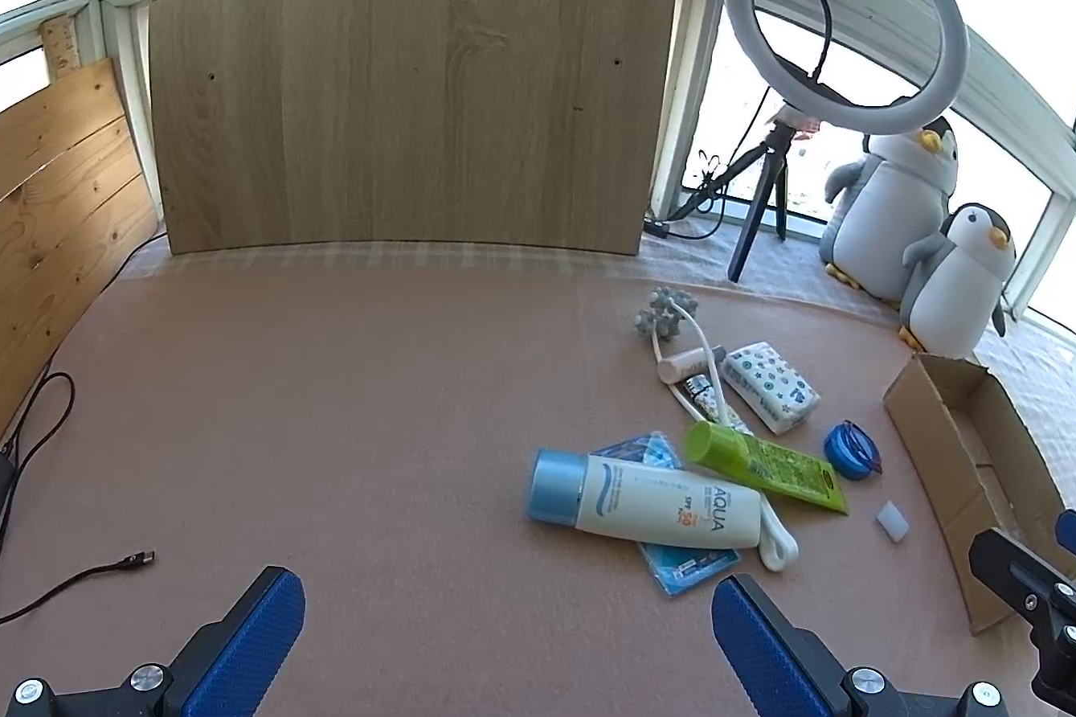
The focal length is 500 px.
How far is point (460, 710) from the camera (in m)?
0.22
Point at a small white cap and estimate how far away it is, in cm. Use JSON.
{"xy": [892, 522], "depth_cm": 29.2}
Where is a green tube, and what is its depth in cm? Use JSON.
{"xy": [758, 463], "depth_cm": 28.3}
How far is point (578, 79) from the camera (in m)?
0.38
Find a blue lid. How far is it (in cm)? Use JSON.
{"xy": [557, 471], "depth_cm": 27.9}
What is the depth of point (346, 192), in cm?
45.3
